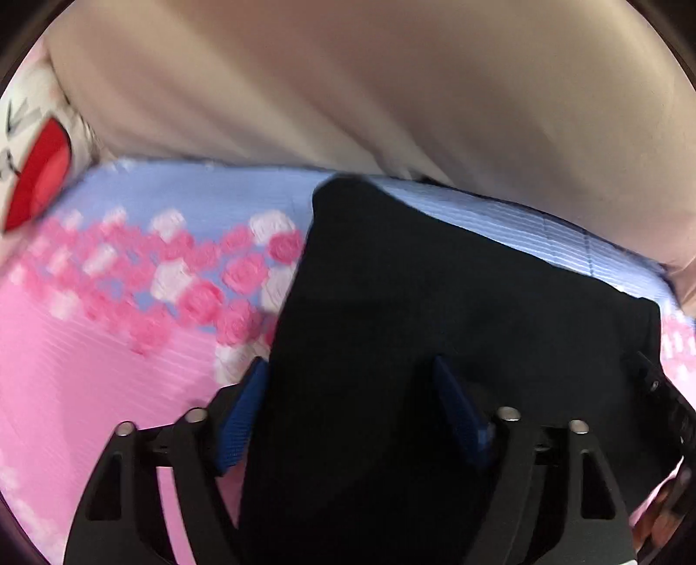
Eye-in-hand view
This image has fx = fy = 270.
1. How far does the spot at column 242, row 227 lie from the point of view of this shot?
approx. 0.205 metres
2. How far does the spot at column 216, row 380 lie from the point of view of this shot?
approx. 0.130 metres
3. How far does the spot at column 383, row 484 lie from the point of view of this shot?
approx. 0.088 metres
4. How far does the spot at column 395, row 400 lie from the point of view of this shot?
approx. 0.112 metres
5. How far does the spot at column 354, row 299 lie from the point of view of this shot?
approx. 0.142 metres
